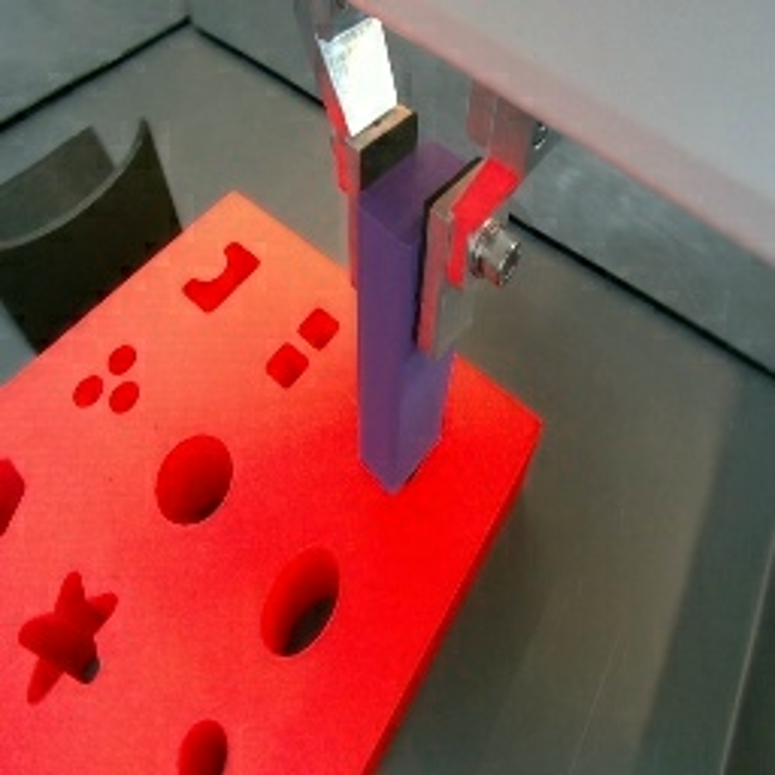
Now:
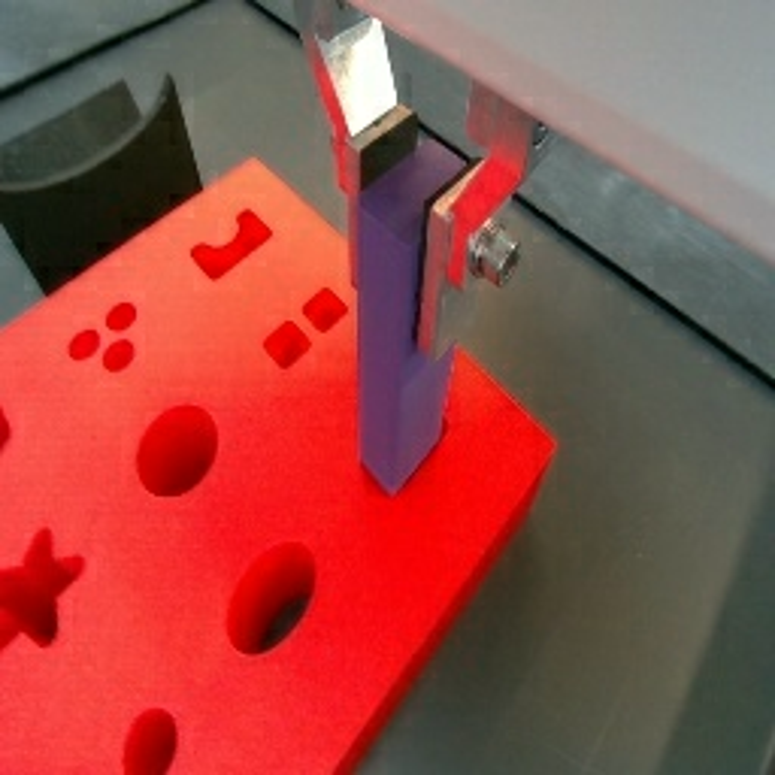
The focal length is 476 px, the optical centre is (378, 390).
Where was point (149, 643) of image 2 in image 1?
[189, 662]
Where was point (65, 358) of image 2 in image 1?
[70, 407]
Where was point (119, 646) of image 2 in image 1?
[160, 670]
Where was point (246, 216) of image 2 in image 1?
[233, 248]
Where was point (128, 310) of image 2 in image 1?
[128, 352]
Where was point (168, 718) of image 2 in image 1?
[216, 727]
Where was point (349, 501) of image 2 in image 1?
[362, 502]
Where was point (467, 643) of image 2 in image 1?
[476, 618]
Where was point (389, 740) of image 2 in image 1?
[414, 717]
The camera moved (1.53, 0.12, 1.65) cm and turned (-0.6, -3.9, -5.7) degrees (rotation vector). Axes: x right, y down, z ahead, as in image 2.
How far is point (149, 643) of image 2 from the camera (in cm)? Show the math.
Match in image 1: (189, 662)
Lens distortion: small, but non-square pixels can throw off triangulation
Depth by eye ~ 17.1 cm
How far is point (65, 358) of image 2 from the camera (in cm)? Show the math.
Match in image 1: (70, 407)
Lens distortion: small
Without the rotation = (70, 407) rotated by (0.6, 3.9, 5.7) degrees = (114, 374)
Disparity in x = 114 - 65 = 49 px
Pixels from centre = 114 - 378 = -264 px
Depth = (focal length * move right - pixels from centre * move ahead) / disparity = (476 * 1.53 - (-264) * 1.65) / 49 = (728.28 - (-435.6)) / 49 = 1163.88 / 49 = 23.8 cm
